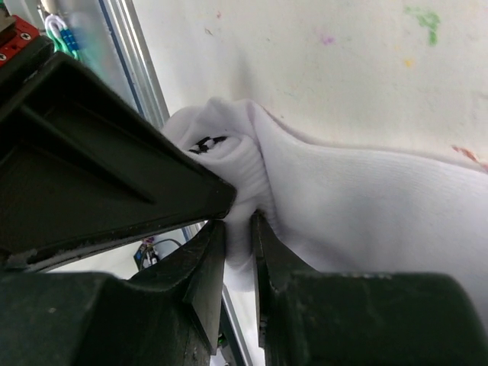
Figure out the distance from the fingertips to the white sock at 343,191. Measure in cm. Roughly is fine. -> 6 centimeters.
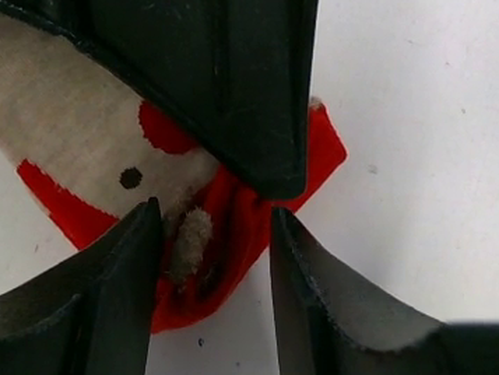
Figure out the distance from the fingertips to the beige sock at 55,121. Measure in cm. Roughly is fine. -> 6 centimeters.
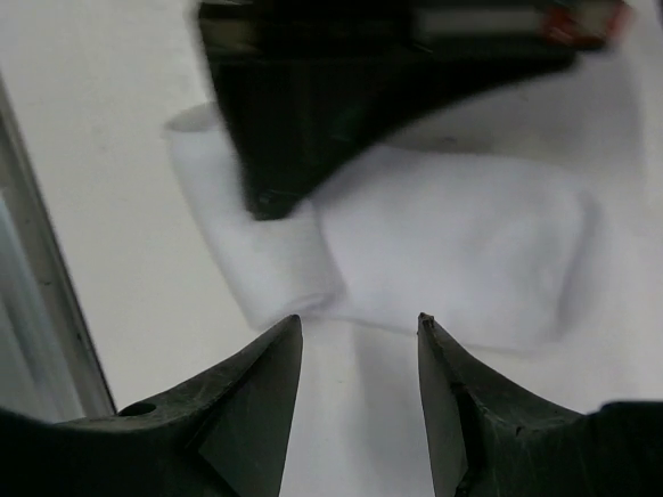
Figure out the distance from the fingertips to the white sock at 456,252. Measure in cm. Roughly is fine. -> 7 centimeters.
